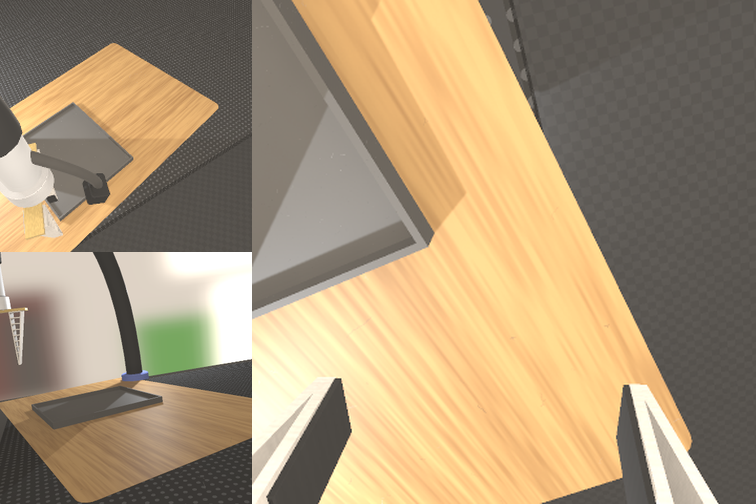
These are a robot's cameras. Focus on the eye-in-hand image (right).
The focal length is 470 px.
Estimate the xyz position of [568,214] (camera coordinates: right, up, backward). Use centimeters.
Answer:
(2.8, 1.6, -19.9)

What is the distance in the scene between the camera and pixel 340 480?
293 mm

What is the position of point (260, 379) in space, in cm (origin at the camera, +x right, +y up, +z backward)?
(-12.4, -6.6, -25.7)

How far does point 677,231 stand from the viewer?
3.276ft

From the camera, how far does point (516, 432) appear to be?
0.265 meters

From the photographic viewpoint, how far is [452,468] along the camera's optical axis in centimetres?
28.3

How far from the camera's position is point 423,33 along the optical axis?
169 mm

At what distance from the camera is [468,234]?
0.207 m

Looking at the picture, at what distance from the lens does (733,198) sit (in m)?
0.953

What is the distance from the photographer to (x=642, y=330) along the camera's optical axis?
3.723 ft

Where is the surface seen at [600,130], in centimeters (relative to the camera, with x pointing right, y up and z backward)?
(19.1, 24.2, -90.6)

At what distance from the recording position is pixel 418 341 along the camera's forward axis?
0.780 feet

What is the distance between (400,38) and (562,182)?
81 millimetres
